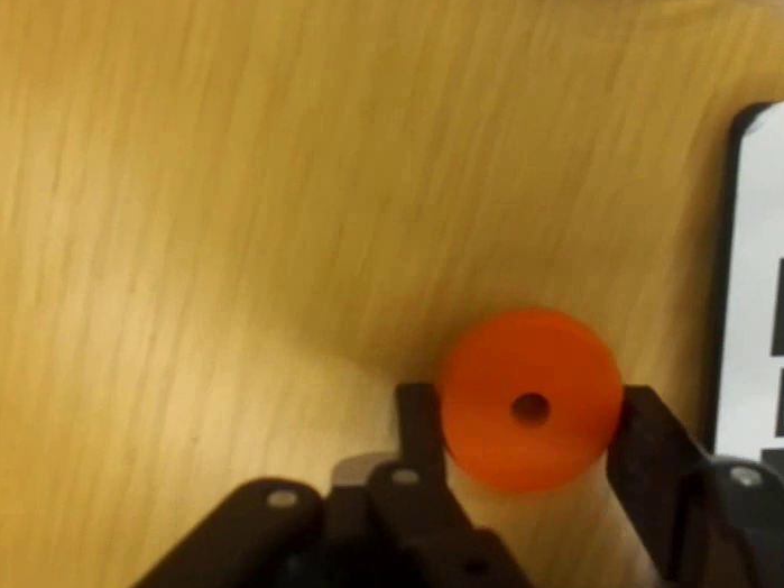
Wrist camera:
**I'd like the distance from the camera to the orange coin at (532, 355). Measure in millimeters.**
154

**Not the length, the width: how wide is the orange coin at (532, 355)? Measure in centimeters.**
3.5

